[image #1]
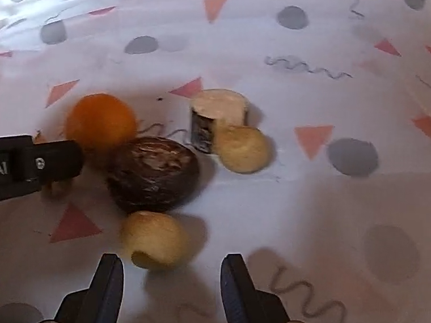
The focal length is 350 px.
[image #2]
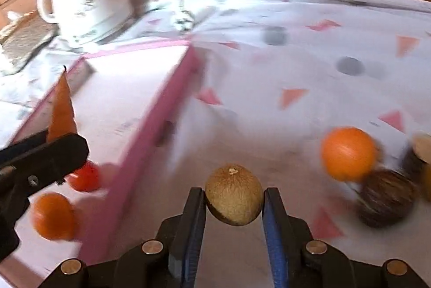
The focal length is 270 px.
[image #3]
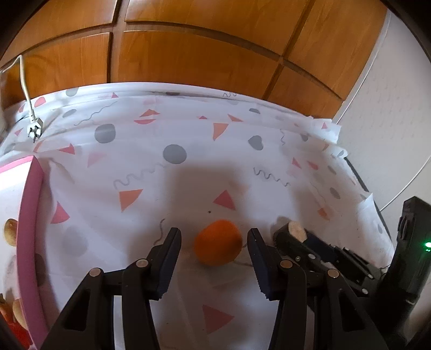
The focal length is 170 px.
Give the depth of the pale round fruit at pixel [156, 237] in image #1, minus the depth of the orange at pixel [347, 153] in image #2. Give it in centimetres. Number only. -3.5
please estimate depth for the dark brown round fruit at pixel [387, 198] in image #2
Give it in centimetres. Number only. 14.9
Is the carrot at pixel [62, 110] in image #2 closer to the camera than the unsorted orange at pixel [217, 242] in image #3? No
